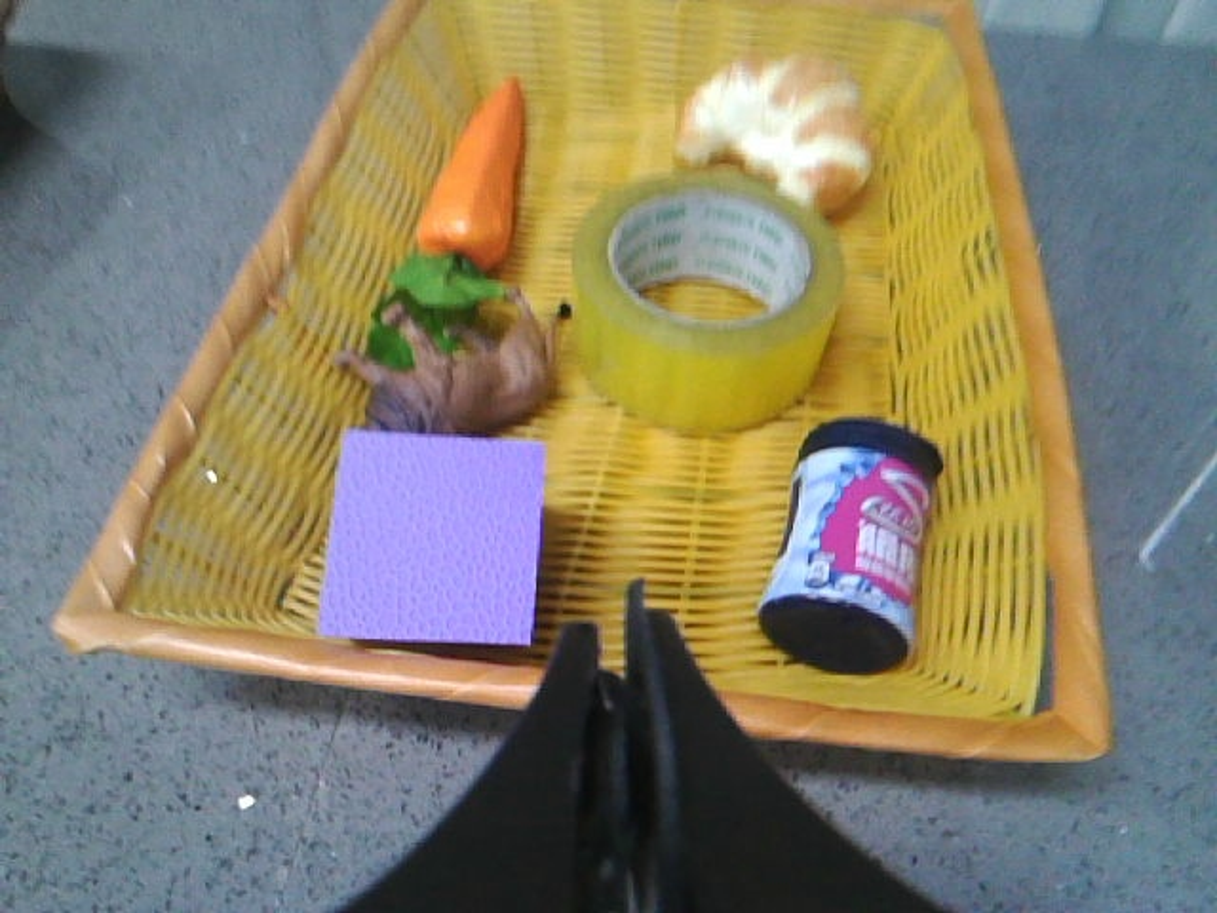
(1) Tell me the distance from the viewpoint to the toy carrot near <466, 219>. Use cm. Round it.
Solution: It's roughly 40 cm from the lens.
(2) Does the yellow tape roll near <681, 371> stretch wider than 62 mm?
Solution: Yes.
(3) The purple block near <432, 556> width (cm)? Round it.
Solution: Close to 6 cm.
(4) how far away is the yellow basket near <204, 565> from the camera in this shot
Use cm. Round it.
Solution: The yellow basket near <204, 565> sits about 30 cm away.
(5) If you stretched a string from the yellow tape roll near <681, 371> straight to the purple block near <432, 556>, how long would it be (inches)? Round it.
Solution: Straight line: 5 in.
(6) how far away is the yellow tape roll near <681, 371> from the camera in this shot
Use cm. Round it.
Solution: The depth is 35 cm.
